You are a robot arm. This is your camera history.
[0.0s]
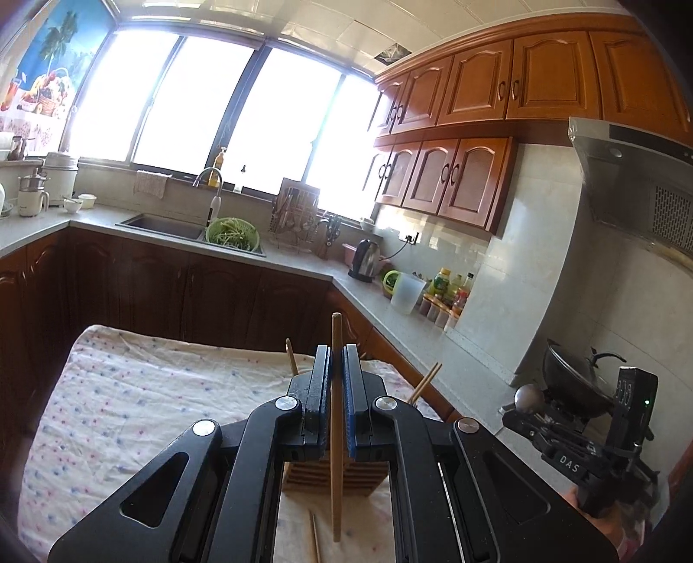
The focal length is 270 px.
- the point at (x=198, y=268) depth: 1125 millimetres.
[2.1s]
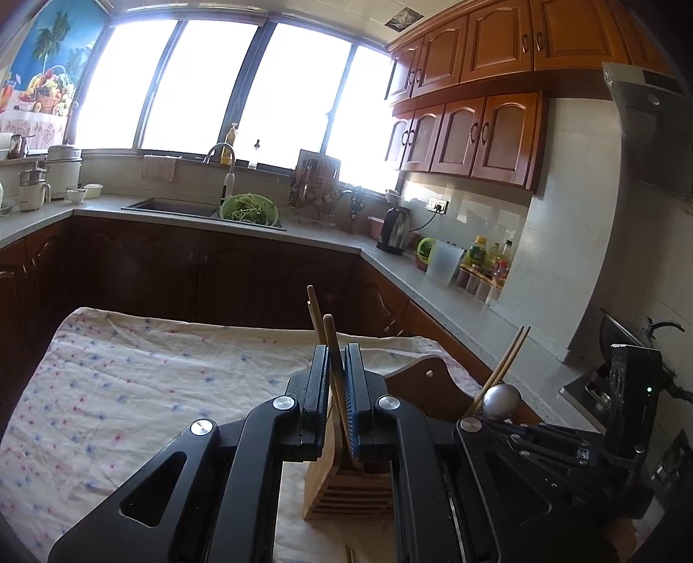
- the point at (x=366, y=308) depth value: 1122 millimetres.
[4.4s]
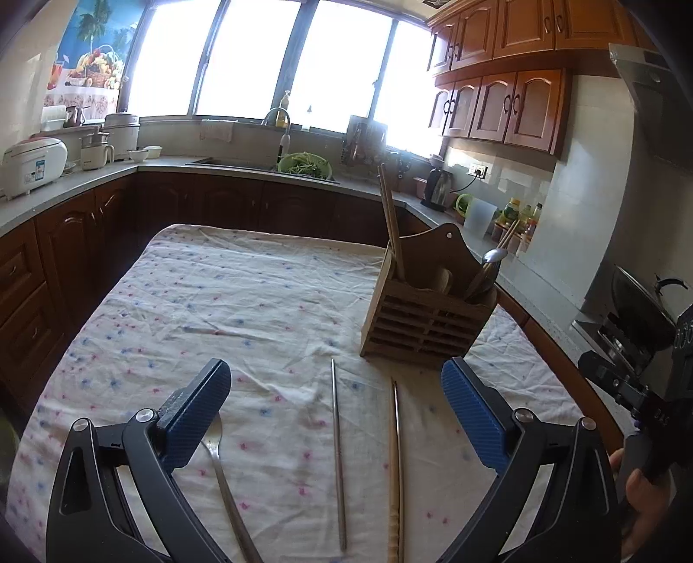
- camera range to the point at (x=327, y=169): 1429 millimetres.
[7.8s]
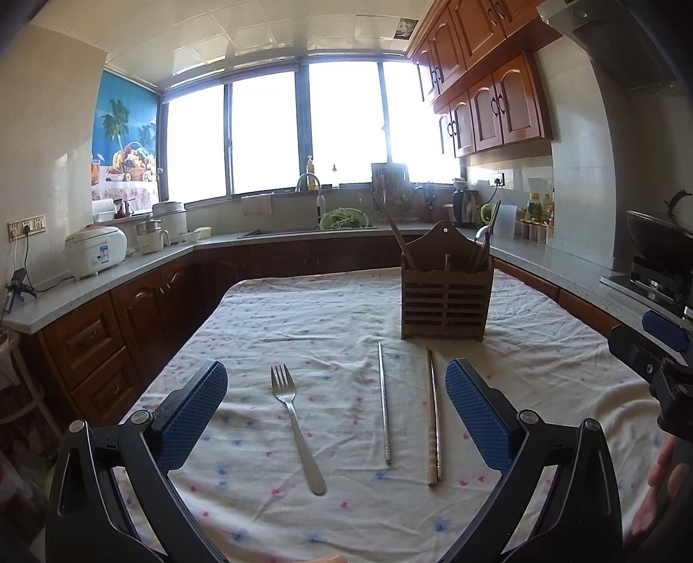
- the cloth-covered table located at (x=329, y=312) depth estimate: 544 millimetres.
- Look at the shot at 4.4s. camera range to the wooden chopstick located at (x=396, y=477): 198 millimetres.
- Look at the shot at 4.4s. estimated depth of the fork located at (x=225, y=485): 158 millimetres.
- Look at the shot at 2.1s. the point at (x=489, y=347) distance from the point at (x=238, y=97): 1914 millimetres.
